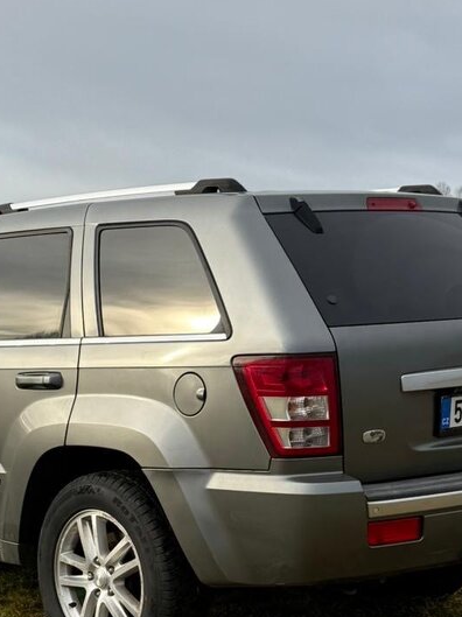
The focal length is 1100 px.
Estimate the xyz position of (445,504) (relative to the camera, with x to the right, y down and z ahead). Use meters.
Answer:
(0.71, 0.65, 3.69)

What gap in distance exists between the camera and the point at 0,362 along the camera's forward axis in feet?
14.6

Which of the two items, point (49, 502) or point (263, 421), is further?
point (49, 502)

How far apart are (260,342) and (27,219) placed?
156 cm

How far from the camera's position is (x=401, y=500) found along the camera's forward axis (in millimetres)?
3573

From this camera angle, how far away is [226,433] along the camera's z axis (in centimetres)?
360

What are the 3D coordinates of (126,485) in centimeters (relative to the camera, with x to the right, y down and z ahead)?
(-38, 64, 393)

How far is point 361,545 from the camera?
352 centimetres

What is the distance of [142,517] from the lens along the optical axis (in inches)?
151

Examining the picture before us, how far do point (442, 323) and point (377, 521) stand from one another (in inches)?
29.8

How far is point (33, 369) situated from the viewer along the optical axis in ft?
14.0

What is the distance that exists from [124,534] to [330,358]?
1061 mm

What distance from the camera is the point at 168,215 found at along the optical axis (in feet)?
13.4

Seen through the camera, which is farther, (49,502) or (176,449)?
(49,502)

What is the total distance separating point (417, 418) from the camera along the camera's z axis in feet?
12.2

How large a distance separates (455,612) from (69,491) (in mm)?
1888

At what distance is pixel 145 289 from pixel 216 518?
0.92 m

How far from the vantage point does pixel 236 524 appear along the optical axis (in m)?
3.57

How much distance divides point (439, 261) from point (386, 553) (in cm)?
112

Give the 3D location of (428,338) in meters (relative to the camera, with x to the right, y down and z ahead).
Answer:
(0.66, 0.11, 3.78)
